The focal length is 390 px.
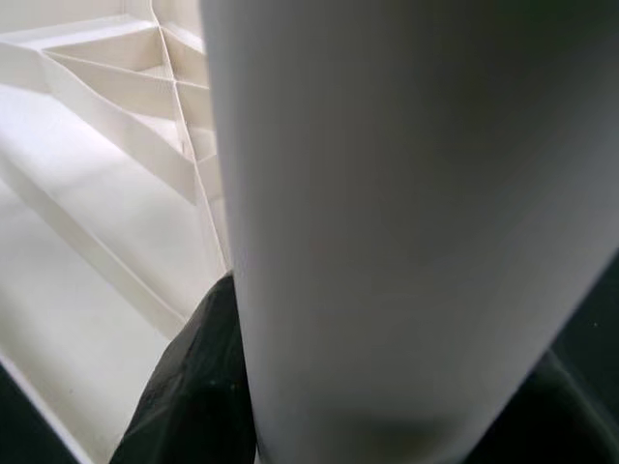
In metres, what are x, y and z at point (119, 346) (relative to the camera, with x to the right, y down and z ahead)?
(-0.072, 0.045, 0.148)

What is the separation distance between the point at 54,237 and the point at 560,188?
19.6 centimetres

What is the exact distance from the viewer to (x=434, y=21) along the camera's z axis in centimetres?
3.8

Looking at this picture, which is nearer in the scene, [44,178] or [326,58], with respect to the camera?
[326,58]

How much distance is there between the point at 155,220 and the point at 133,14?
28.4 centimetres

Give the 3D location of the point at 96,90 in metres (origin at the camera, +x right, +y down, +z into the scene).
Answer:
(-0.136, -0.087, 0.249)

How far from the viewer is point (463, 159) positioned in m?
0.044

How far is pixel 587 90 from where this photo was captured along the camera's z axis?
1.57 inches

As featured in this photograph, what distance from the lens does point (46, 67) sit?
0.252m

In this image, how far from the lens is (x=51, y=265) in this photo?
0.550 feet

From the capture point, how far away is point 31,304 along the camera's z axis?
154 millimetres

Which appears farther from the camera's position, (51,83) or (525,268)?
(51,83)

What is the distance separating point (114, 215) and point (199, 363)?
158mm

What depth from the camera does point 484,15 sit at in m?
0.037

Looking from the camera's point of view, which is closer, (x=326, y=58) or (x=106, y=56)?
(x=326, y=58)

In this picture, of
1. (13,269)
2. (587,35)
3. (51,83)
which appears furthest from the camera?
(51,83)

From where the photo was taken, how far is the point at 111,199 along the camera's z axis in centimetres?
19.9

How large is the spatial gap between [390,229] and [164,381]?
0.039m

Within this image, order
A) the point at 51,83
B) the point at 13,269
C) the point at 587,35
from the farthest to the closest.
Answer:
the point at 51,83 → the point at 13,269 → the point at 587,35

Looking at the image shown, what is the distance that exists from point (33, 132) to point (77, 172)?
44 millimetres

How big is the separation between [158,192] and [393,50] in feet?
0.631

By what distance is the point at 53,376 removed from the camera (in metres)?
0.136

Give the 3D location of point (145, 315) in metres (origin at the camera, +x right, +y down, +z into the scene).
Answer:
(-0.067, 0.036, 0.159)
